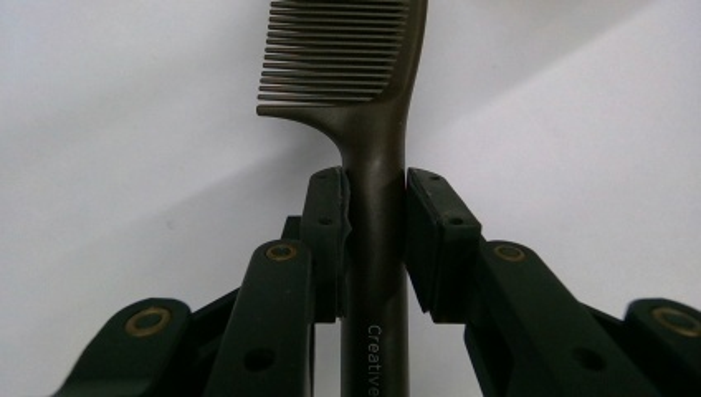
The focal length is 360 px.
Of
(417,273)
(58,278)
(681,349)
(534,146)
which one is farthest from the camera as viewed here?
(534,146)

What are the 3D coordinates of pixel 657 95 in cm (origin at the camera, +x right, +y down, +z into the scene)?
(14.5, -4.8, 16.7)

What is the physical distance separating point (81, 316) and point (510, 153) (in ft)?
0.58

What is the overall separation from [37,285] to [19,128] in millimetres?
56

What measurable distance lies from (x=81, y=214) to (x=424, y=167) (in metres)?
0.13

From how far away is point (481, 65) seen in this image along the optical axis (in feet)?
0.51

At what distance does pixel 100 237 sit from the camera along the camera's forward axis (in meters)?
0.13

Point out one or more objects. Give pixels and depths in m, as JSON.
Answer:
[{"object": "dark comb", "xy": [364, 66], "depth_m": 0.097}]

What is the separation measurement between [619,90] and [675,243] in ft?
0.25

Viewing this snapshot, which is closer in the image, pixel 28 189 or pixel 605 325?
pixel 605 325

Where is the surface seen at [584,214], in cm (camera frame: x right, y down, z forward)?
(10.4, 0.7, 15.6)

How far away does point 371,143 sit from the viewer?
0.310 feet

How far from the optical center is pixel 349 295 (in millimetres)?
91

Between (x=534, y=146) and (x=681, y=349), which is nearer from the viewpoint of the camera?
(x=681, y=349)

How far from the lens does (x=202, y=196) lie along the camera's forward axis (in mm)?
133

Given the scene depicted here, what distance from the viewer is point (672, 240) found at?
162 millimetres

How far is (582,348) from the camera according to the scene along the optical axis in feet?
0.16

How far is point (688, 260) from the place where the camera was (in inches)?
6.39
